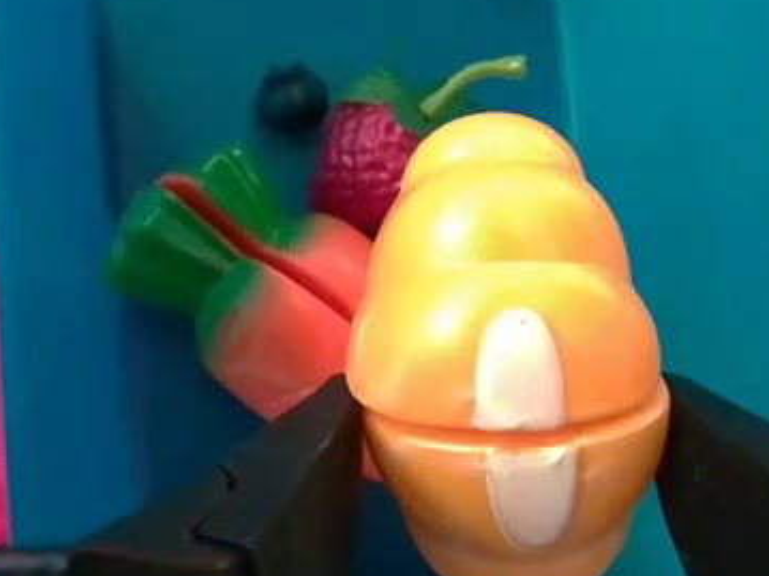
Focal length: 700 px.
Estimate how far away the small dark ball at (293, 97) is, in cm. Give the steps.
Real size ~ 1.6 cm
Opposite edges: (274, 135), (308, 68)
Apparent size = sqrt((308 - 274)**2 + (135 - 68)**2) = 75 px
Depth = focal length * real size / apparent size = 700 * 1.6 / 75 = 14.9 cm
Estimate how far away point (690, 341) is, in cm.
15.1
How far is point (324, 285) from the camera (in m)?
0.120
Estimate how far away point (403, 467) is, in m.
0.089
